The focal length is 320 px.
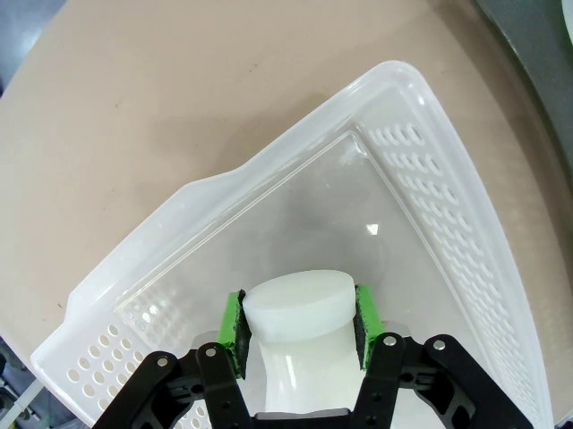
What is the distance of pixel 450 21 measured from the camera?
0.134 m

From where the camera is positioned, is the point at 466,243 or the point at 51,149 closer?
the point at 466,243

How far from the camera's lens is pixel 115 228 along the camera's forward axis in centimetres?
17.7

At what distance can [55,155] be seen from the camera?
16.6 centimetres

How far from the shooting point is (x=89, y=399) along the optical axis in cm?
13.4

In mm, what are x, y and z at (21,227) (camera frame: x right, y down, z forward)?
(-196, 6, 183)

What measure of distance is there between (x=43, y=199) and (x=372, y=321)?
21.1cm

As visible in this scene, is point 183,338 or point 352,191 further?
point 183,338

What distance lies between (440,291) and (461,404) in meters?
0.109

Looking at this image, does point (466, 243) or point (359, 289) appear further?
point (359, 289)

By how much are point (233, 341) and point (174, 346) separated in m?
0.103

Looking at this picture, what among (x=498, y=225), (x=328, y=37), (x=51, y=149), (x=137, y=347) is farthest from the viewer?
(x=137, y=347)

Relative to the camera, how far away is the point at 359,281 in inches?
6.93

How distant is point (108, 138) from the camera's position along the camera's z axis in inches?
6.37

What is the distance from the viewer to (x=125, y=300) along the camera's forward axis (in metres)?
0.186

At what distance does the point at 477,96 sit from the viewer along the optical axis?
0.472 ft

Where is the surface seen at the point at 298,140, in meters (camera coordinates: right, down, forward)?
(0.003, -0.021, 0.084)

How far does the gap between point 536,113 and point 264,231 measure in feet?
0.568

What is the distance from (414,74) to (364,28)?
8.7 centimetres

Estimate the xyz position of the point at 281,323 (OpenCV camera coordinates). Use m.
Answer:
(-0.002, 0.043, 0.128)

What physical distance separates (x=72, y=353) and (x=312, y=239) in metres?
0.150

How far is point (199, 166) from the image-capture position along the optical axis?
0.164 m

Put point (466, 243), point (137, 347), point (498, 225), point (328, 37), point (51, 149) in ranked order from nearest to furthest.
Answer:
1. point (498, 225)
2. point (466, 243)
3. point (328, 37)
4. point (51, 149)
5. point (137, 347)
